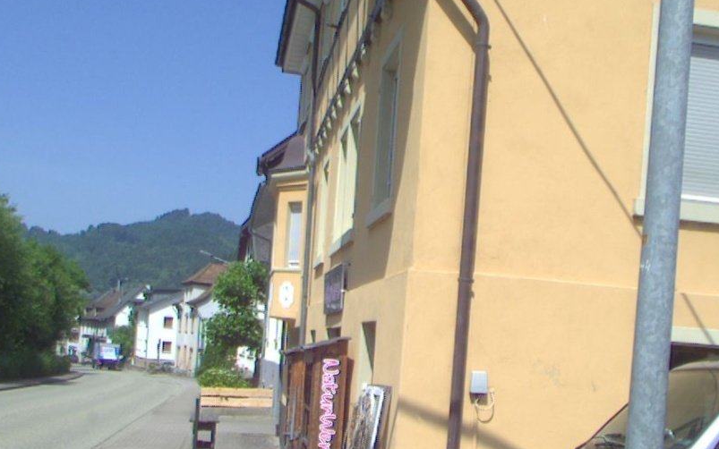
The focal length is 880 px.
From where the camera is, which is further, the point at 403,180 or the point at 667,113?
the point at 403,180

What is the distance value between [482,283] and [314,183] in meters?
9.66

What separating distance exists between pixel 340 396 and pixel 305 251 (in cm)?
878

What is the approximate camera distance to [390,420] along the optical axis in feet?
24.9

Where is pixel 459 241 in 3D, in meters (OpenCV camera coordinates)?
(0.86, 0.14, 7.55)

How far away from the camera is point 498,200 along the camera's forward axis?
766cm

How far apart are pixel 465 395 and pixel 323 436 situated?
2878mm

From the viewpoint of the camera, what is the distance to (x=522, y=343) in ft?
24.6

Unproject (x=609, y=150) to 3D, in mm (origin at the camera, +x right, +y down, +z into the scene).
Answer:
(2204, -605, 7898)

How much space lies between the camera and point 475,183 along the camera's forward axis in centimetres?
745

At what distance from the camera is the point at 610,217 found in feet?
25.5

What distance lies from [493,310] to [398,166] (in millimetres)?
1854

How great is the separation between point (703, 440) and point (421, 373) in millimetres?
2707

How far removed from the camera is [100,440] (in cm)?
1755

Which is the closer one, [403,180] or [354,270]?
[403,180]

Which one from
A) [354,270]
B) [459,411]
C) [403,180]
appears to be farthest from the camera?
[354,270]

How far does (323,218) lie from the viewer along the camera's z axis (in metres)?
15.8

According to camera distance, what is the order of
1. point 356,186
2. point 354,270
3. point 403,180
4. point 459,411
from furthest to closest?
1. point 356,186
2. point 354,270
3. point 403,180
4. point 459,411

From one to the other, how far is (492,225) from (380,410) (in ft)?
5.96

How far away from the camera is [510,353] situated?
7.47 m

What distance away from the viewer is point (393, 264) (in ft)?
27.8

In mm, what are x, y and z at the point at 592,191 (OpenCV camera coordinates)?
(2034, -261, 7793)
